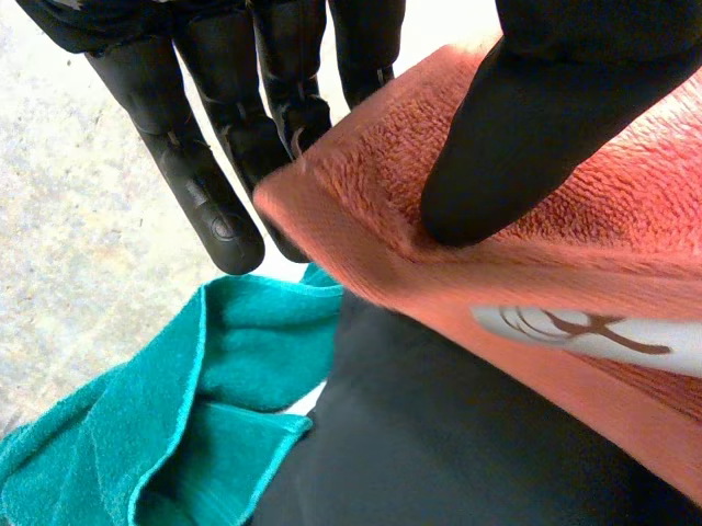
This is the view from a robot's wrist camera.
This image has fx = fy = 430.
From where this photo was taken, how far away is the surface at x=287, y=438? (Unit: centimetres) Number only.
27.4
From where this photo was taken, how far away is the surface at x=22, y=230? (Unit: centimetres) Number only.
51.1
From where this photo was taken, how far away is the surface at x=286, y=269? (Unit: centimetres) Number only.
51.6
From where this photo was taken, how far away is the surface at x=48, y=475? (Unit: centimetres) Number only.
33.3
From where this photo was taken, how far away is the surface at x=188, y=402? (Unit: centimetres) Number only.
29.7
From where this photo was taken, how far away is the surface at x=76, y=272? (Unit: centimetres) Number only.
54.3
